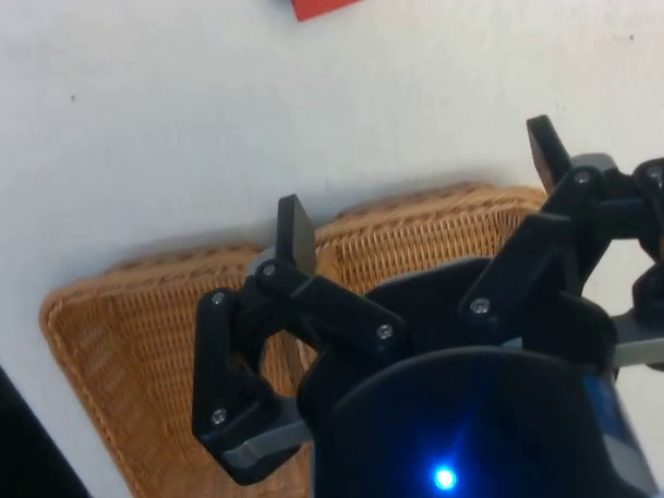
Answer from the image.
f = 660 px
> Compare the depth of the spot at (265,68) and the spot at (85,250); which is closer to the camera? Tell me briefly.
The closer one is the spot at (265,68).
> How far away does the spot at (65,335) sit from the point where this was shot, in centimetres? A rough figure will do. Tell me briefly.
51 cm or so.
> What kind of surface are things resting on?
A plain white surface.
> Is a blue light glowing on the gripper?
Yes, a blue light is glowing on it.
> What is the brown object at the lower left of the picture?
It is a woven wicker basket.
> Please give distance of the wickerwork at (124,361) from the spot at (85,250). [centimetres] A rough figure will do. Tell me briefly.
About 11 cm, straight-line.
